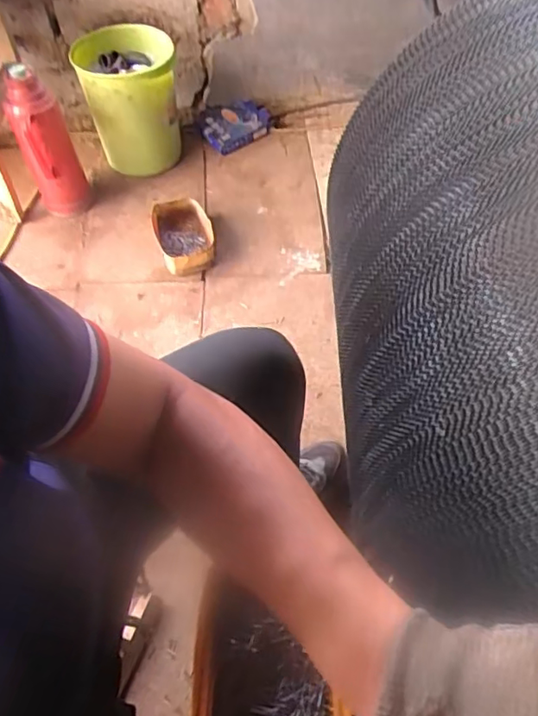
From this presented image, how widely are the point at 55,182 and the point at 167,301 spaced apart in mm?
377

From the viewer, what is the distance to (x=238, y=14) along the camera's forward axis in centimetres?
132.4

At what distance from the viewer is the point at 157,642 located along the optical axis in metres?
0.846

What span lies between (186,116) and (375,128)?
3.163 ft

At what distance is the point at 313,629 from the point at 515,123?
45.5 centimetres

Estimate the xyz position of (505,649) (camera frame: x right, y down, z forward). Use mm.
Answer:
(112, 138, 267)

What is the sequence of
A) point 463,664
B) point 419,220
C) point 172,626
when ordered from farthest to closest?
1. point 172,626
2. point 419,220
3. point 463,664

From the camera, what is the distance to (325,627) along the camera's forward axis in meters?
0.303

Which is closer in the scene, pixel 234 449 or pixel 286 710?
pixel 234 449

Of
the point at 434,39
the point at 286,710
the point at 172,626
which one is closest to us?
the point at 286,710

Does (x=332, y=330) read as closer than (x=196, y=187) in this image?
Yes

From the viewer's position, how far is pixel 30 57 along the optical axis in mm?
1358

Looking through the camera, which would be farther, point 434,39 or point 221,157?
point 221,157

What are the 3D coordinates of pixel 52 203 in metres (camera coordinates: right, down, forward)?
(-0.503, -0.360, 1.315)

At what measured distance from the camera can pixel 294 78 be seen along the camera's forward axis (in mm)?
1504

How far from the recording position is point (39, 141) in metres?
1.173

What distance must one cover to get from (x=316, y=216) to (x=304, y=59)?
0.452 meters

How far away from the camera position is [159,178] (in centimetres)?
140.5

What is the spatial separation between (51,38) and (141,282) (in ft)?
2.074

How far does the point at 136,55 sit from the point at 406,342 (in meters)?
1.084

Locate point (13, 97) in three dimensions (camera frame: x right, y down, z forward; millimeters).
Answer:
(-506, -516, 1123)

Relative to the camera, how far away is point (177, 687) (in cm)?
82.2

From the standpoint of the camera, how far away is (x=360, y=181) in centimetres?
66.7
